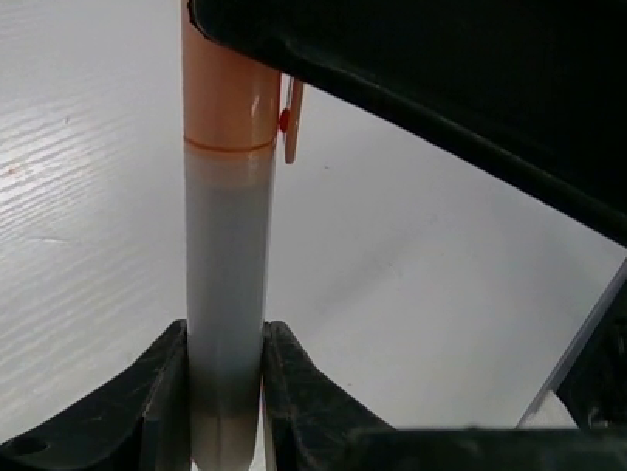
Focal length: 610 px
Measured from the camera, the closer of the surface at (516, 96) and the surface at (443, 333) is the surface at (516, 96).
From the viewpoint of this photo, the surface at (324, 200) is 341 mm away.
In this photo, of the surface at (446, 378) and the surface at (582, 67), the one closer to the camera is the surface at (582, 67).
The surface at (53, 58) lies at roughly 265 mm from the camera.
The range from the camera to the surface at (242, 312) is 106 mm.
